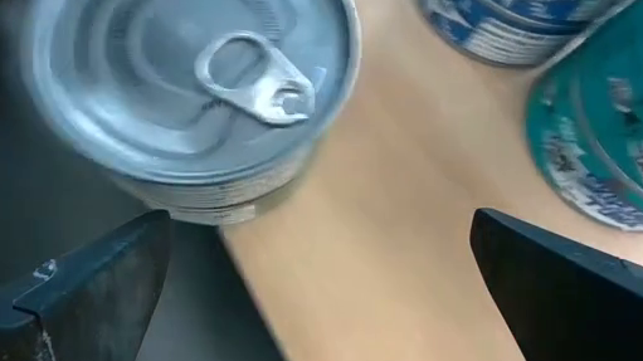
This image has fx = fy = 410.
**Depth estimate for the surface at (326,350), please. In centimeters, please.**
~14.7 centimeters

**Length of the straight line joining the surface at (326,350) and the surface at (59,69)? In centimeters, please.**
~12.1 centimeters

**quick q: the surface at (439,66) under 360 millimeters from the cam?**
yep

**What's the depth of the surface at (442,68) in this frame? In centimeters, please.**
~18.9 centimeters

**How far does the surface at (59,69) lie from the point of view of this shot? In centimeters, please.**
~9.8 centimeters

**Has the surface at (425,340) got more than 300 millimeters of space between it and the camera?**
nope

